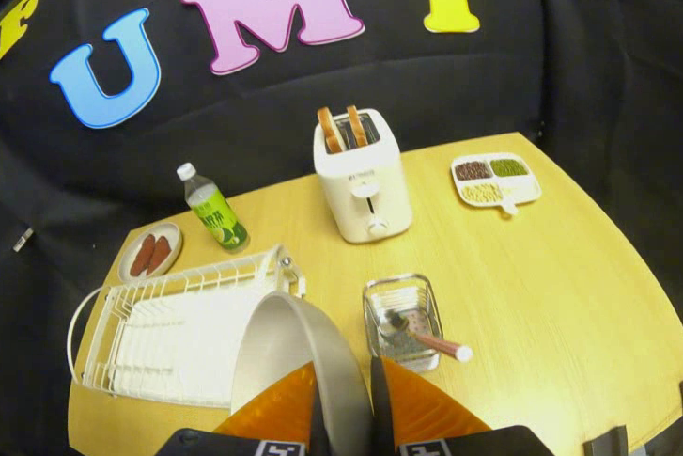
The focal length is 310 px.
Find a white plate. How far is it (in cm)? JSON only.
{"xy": [162, 228], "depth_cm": 63.5}
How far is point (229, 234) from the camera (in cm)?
50.3
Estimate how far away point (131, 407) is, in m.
0.325
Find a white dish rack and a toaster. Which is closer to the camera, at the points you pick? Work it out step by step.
White dish rack: at (171, 327), depth ~ 42.5 cm
Toaster: at (359, 172), depth ~ 37.8 cm
Compare the depths: 37.8 < 42.5
Closer: toaster
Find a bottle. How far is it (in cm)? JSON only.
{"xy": [204, 197], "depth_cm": 44.6}
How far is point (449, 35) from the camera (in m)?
0.539
